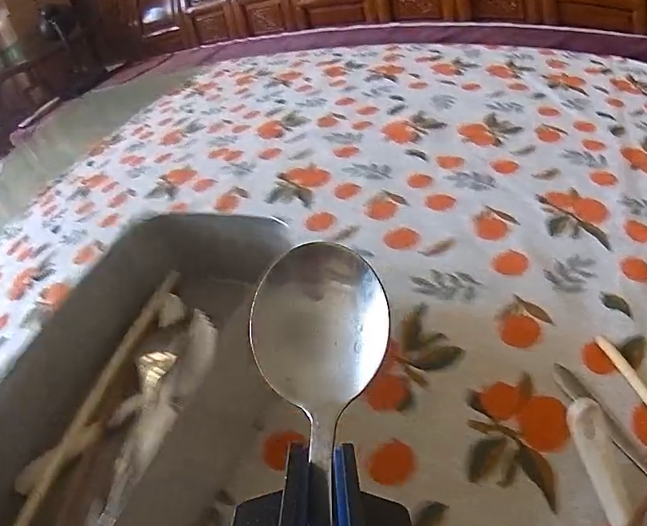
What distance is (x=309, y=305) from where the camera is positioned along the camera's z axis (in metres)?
0.146

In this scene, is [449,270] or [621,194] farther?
[621,194]

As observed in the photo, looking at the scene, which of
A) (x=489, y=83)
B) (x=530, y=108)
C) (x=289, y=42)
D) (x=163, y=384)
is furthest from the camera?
(x=289, y=42)

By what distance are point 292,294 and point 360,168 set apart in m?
0.251

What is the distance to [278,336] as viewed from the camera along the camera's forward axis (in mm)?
145

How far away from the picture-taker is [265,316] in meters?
0.148

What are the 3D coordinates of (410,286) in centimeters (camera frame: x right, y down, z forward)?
(4.8, 1.3, 26.9)

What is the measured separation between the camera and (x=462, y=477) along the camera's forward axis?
0.587 ft

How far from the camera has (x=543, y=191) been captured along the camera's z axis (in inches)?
12.30

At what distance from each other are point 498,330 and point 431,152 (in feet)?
0.627

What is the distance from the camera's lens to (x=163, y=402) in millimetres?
226

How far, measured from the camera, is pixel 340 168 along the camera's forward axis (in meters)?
0.390

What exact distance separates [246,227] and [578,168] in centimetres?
24.3

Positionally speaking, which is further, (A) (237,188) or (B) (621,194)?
(A) (237,188)

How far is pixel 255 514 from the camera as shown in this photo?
89 millimetres

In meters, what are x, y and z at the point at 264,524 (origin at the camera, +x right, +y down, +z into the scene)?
(-0.012, 0.050, 0.085)

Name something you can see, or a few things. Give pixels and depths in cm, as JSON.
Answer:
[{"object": "metal tray", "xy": [194, 235], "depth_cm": 29.0}]

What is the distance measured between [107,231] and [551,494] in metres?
0.398
